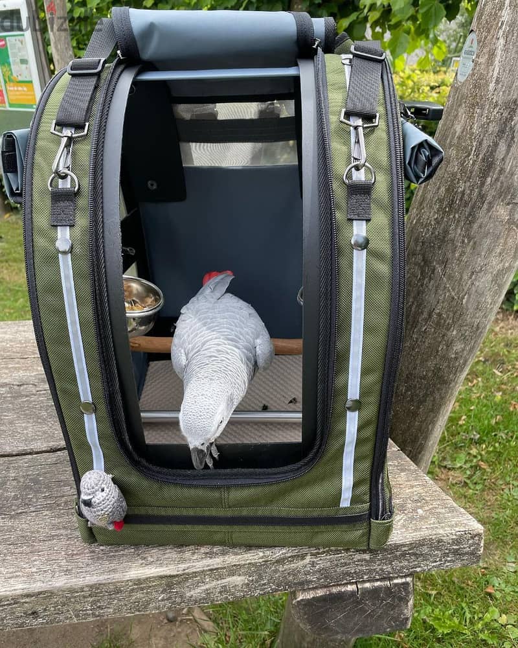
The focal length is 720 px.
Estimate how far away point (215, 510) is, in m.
0.615
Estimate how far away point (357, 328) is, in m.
0.564
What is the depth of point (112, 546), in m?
0.640
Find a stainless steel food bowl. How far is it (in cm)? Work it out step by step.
Location: (141, 297)
Edges: (138, 277), (142, 334)
Span in the image = sqrt((142 - 138)**2 + (334 - 277)**2) = 57 px
Physical span ~ 6.9 cm
Distance from the camera = focal length * physical span / span in the image = 720 * 6.9 / 57 = 87.2 cm
